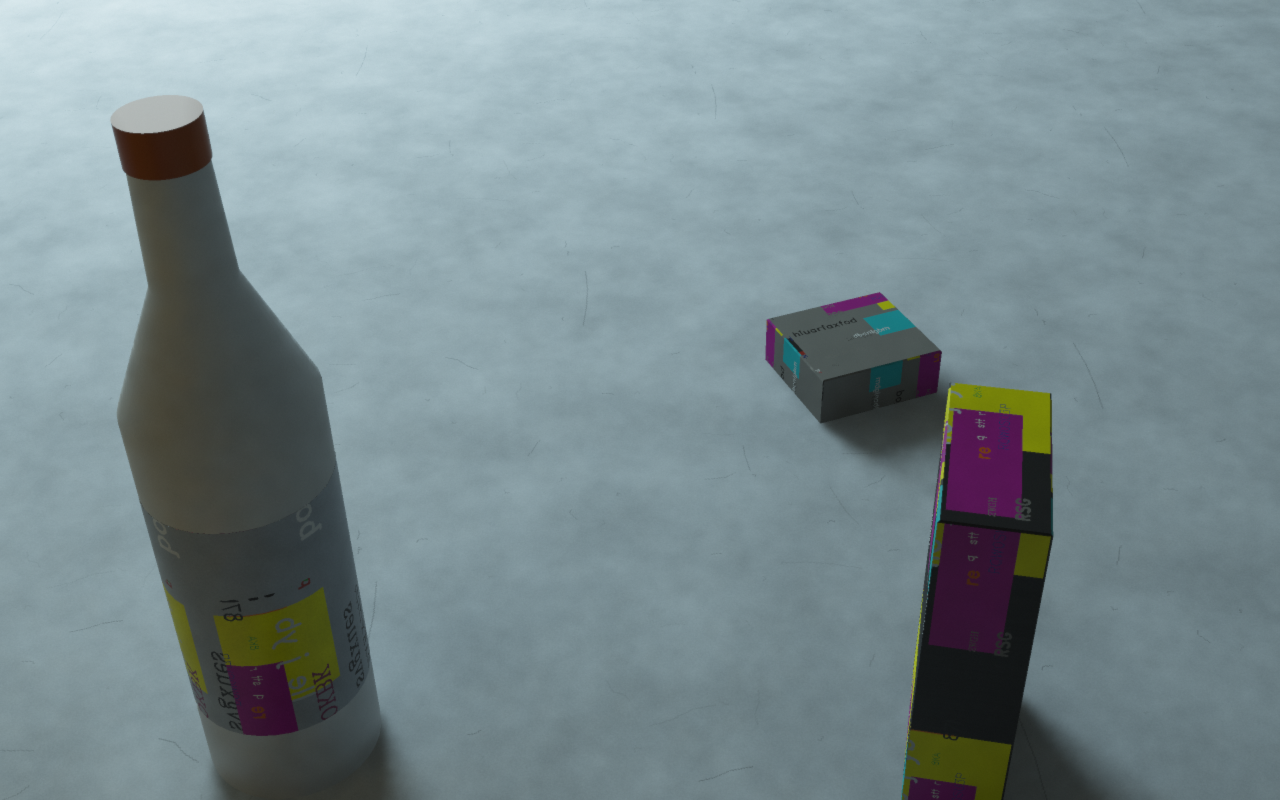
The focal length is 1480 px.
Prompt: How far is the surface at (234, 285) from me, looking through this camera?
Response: 524 mm

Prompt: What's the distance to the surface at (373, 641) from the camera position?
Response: 711 mm

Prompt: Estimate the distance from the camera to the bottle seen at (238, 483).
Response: 536 mm

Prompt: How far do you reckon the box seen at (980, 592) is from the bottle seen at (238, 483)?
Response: 274 mm

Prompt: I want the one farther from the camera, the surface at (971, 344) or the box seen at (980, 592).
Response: the surface at (971, 344)

